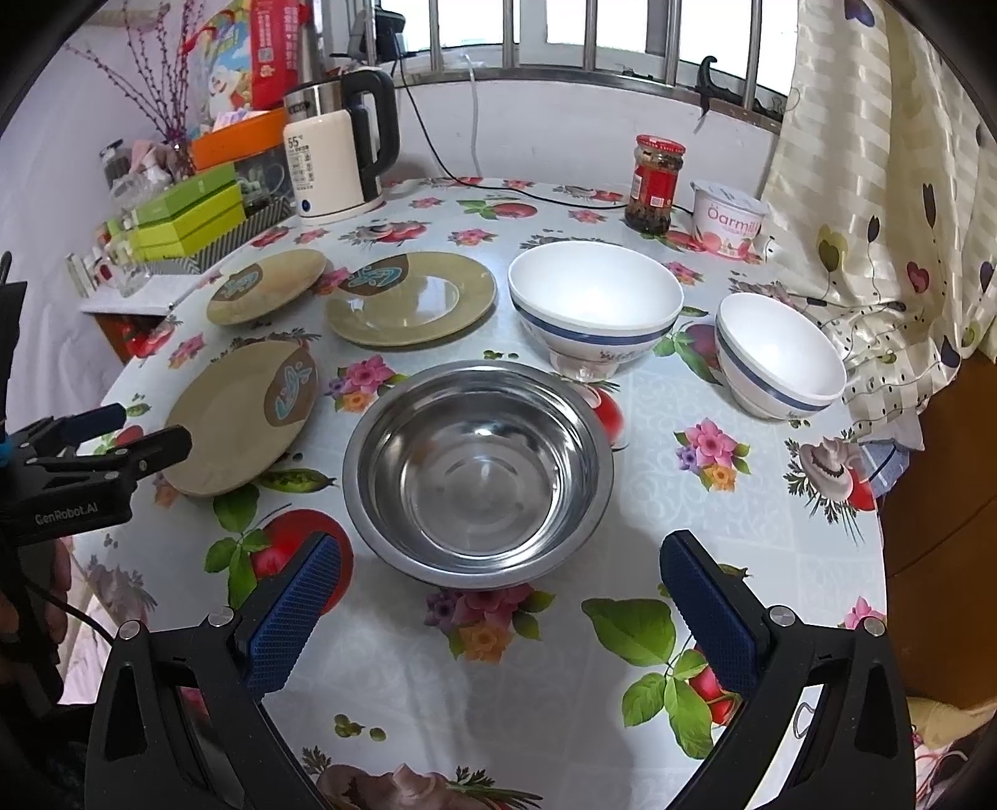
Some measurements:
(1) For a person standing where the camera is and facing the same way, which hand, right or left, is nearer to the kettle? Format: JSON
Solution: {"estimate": "left"}
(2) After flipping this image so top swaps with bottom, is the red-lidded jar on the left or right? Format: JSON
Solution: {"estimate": "right"}
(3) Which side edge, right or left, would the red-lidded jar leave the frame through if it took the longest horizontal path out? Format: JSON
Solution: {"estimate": "left"}
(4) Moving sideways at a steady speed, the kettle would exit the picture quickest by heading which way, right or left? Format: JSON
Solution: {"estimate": "left"}
